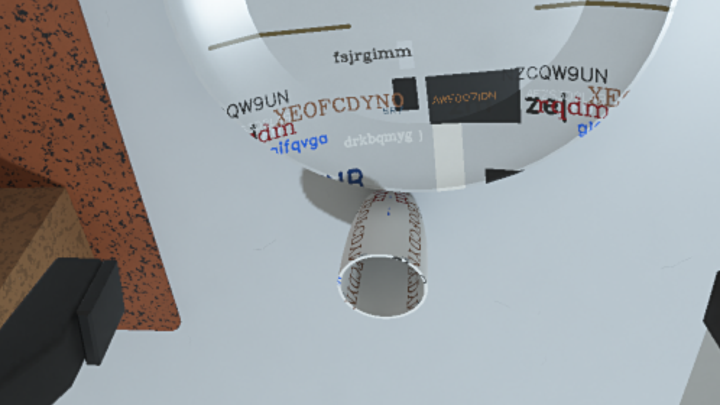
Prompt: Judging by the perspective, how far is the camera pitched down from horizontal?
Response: 51°

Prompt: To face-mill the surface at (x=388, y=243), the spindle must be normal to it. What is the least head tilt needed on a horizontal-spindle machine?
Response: 1°

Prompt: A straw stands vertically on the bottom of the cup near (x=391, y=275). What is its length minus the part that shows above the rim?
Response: 5.9 centimeters

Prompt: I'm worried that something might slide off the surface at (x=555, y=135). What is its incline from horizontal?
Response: 29°

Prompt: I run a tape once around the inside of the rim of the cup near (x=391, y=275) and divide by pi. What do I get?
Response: 4.4 centimeters

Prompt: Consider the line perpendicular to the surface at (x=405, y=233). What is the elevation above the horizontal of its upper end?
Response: 3°

